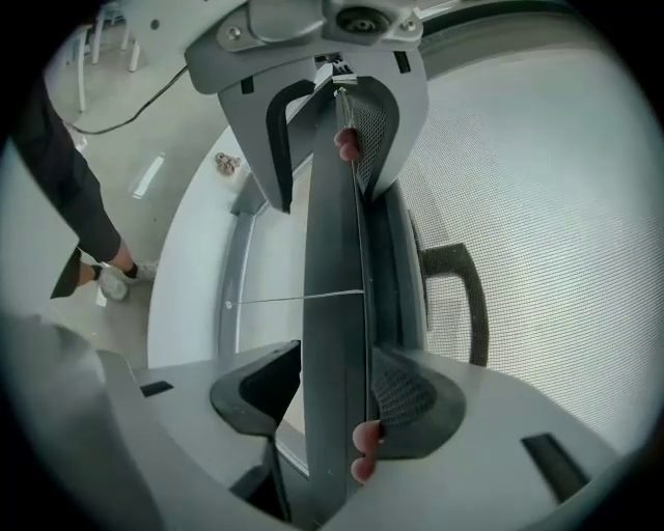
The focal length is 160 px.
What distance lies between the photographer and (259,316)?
0.511m

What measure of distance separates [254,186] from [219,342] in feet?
2.131

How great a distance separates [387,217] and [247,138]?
0.378 feet

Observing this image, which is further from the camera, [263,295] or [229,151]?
[229,151]

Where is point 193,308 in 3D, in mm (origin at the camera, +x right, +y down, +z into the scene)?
(-579, 172, 496)

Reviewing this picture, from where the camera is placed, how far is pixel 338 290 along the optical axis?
13.5 cm

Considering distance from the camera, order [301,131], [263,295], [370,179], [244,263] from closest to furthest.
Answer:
[370,179] → [301,131] → [263,295] → [244,263]

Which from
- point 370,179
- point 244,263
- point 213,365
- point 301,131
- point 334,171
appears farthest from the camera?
point 244,263

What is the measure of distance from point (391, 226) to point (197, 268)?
2.467 feet

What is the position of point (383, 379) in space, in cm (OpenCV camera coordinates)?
(2.9, 6.9, 8.2)

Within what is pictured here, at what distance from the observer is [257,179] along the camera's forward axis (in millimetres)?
93

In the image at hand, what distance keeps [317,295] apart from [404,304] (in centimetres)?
7.8

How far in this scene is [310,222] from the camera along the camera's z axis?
0.615 ft

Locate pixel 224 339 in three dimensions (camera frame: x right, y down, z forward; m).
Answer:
(-0.451, 0.298, 0.524)

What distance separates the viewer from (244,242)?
2.135ft

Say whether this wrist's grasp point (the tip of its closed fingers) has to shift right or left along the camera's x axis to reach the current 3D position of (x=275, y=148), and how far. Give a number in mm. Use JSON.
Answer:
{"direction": "left", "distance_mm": 29}

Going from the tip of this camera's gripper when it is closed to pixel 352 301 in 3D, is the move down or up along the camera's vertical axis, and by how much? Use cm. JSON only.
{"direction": "up", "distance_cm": 2.5}

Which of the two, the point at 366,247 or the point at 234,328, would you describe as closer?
the point at 366,247

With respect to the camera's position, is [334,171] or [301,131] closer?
[334,171]

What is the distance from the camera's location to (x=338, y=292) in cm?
13.4

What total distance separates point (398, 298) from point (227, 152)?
107.6 centimetres

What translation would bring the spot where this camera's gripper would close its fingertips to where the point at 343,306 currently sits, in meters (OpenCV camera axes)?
(0.014, -0.019, 0.022)

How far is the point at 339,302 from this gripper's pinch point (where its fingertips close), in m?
0.035

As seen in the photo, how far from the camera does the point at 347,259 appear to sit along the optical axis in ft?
0.447

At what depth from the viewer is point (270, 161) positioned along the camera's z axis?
3.27 inches

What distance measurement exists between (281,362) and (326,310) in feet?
0.206

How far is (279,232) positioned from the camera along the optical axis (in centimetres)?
53.1
